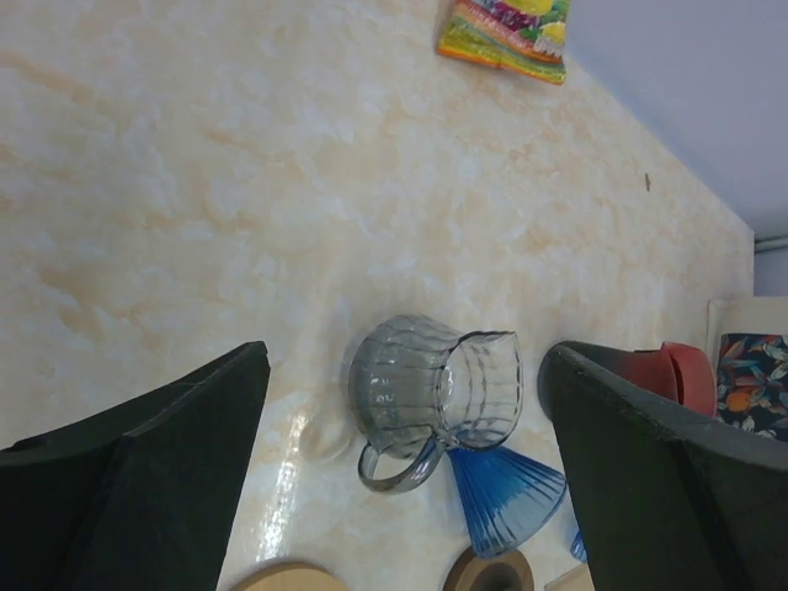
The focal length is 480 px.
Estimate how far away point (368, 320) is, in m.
0.377
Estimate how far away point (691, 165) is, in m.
0.726
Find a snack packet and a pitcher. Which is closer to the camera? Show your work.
Snack packet: pixel (518, 36), depth ≈ 45.1 cm
Pitcher: pixel (434, 388), depth ≈ 29.2 cm
Depths: 29.2 < 45.1
Answer: pitcher
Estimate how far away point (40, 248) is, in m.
0.263
